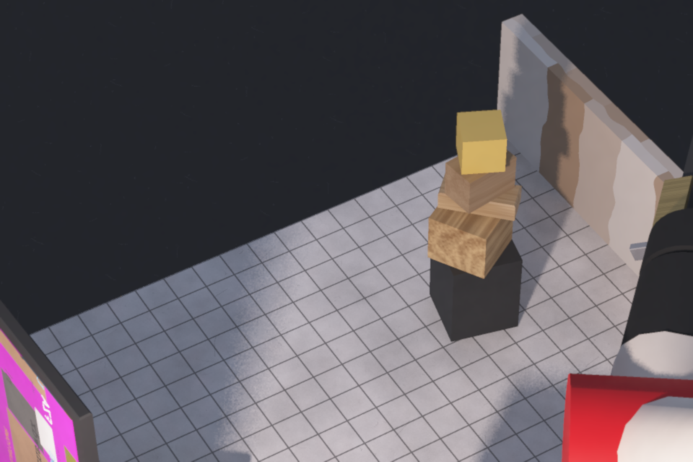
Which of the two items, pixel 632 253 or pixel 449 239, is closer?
pixel 632 253

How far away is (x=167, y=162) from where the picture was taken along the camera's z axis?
3123mm

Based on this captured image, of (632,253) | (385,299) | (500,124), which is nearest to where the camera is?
(632,253)

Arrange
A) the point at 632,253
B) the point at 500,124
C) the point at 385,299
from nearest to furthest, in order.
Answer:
the point at 632,253 < the point at 500,124 < the point at 385,299

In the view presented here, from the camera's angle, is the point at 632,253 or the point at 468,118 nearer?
the point at 632,253

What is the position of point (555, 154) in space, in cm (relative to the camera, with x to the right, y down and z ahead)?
(17.4, -6.4, 182.4)

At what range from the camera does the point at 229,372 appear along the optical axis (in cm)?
170.7

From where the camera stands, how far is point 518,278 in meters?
1.698

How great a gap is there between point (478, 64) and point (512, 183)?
1632mm

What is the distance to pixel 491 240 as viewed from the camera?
1.655 m

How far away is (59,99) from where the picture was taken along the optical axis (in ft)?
10.563

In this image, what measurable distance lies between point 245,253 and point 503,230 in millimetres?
239

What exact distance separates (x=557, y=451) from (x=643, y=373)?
1.080 ft

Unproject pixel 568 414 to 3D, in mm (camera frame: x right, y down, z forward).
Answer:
(133, 110, 1315)

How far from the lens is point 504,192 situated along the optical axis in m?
1.651

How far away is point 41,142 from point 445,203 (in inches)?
62.45

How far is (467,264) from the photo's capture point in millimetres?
1670

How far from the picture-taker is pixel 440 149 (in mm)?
3138

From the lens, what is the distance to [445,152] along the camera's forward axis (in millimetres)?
3133

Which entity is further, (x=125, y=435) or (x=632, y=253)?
(x=125, y=435)

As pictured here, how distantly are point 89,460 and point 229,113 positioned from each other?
6.752ft

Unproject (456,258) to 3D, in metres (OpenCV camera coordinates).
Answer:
(0.084, 0.021, 1.672)

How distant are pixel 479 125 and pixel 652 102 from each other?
1.635m
